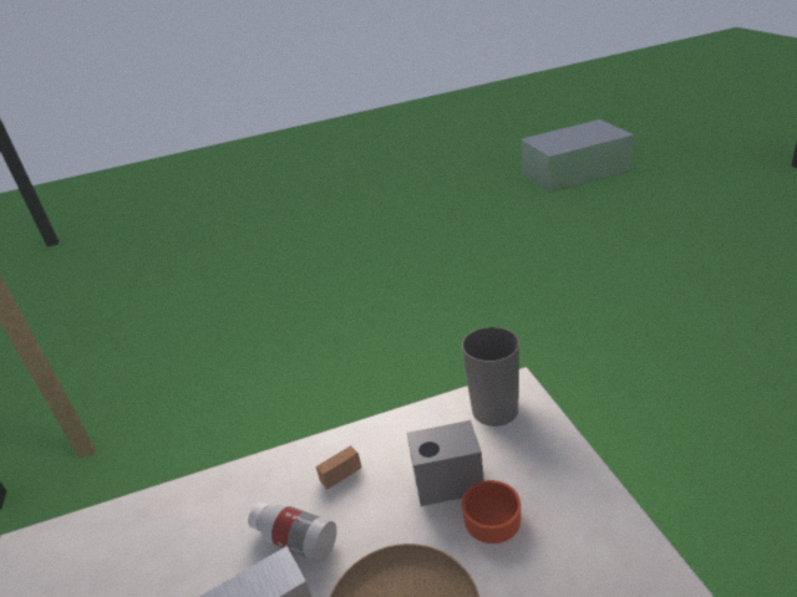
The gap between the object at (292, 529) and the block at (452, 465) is 10 centimetres.
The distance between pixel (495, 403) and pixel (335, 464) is 22 centimetres.
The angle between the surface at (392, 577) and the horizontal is 0 deg.
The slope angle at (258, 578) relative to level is 0 deg.
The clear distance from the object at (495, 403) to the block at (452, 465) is 6 centimetres.
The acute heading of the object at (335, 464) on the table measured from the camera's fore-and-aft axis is 59 deg.
